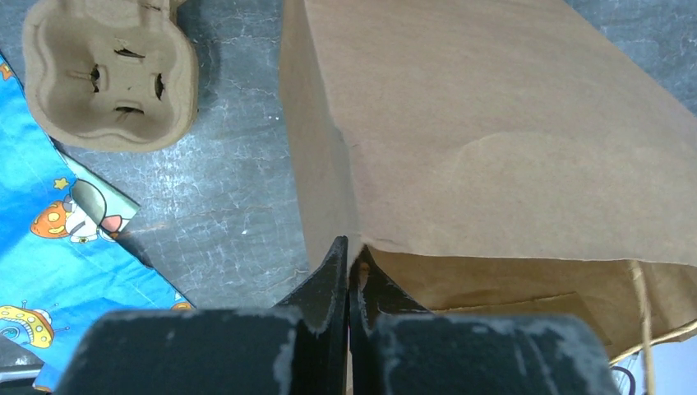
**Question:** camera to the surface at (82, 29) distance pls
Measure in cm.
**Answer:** 26.0

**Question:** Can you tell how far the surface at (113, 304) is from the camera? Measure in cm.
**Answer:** 36.8

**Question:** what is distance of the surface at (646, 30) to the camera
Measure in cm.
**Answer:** 47.7

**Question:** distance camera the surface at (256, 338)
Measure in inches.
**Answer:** 1.3

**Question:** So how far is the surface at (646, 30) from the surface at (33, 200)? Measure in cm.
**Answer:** 74.3

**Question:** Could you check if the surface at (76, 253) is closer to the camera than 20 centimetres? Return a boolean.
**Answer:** false

